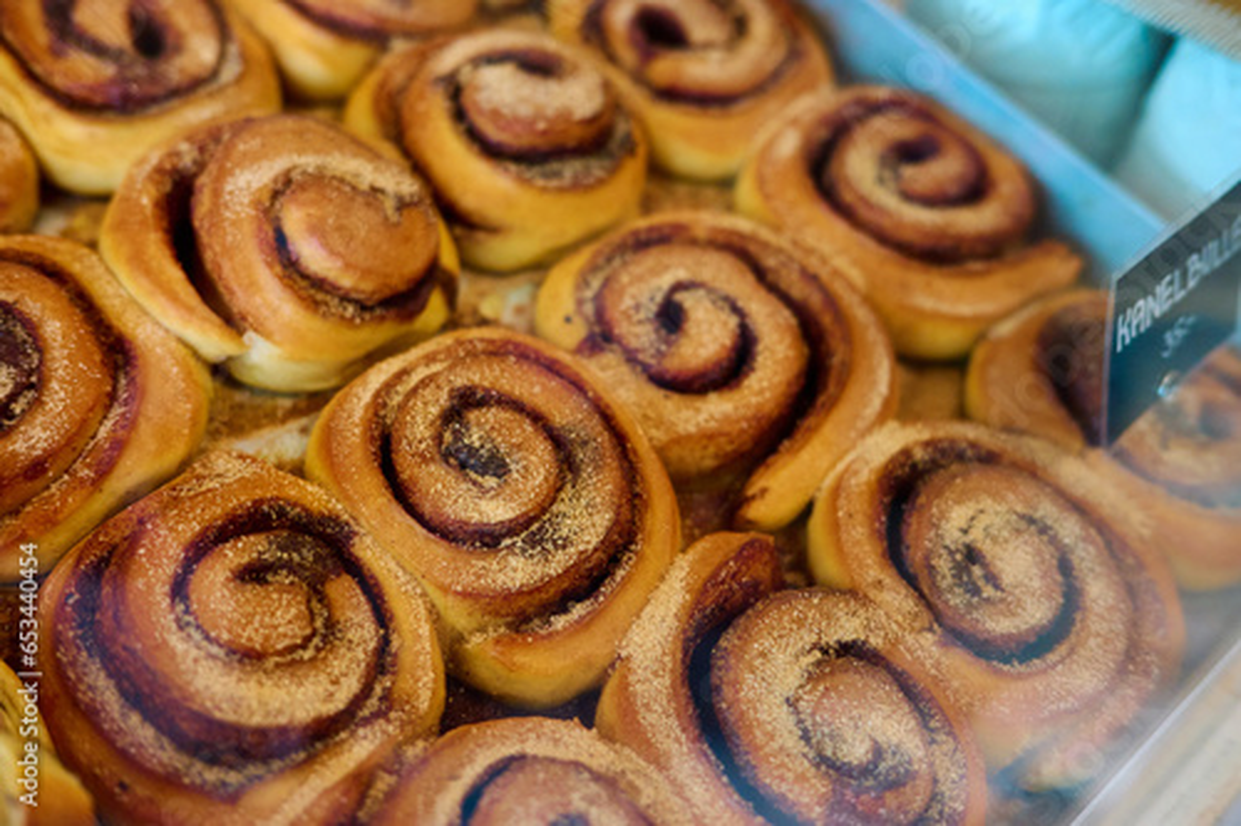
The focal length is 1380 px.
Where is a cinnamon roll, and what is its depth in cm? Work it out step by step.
Position in the image: (785, 703)
Opposite edges: (631, 633), (984, 792)
Span in the image = √((984 - 631)² + (792 - 633)²) = 387 px
Physical span ≈ 10.0 cm
Depth = focal length · physical span / span in the image = 1380 · 10.0 / 387 = 35.7 cm
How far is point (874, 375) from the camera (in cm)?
43.4
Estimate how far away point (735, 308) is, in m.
0.433
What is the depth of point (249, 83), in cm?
44.9
